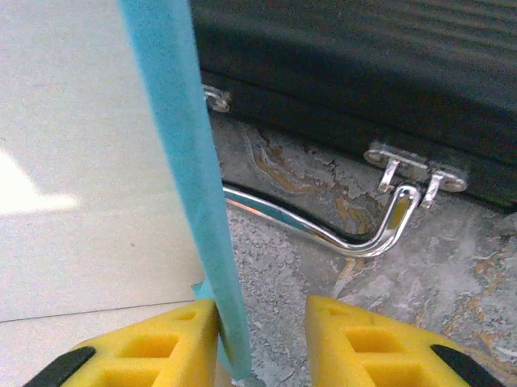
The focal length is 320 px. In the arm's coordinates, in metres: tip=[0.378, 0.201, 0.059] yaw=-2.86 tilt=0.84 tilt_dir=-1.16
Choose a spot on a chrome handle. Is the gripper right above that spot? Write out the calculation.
Chrome handle: pixel (367, 245)
Going straight down, the gripper lands at: (276, 316)
Gap right in the image ≈ 0.037 m
Gap up in the image ≈ 0.025 m
Image right, in the arm's axes = (cos(yaw), sin(yaw)) = (cos(-2.86), sin(-2.86)) = (-0.961, -0.278)
Image up, in the arm's axes = (-sin(yaw), cos(yaw)) = (0.278, -0.961)
Move = gap right × image right + gap up × image up = 0.037 × (-0.961, -0.278) + 0.025 × (0.278, -0.961) = (-0.029, -0.034) m
New position = tip + move = (0.378, 0.201) + (-0.029, -0.034) = (0.349, 0.167) m
Distance to move = √((-0.029)² + (-0.034)²) = 0.045 m
Lined up (within 0.02 m)? 0.045 ≥ 0.02, so no
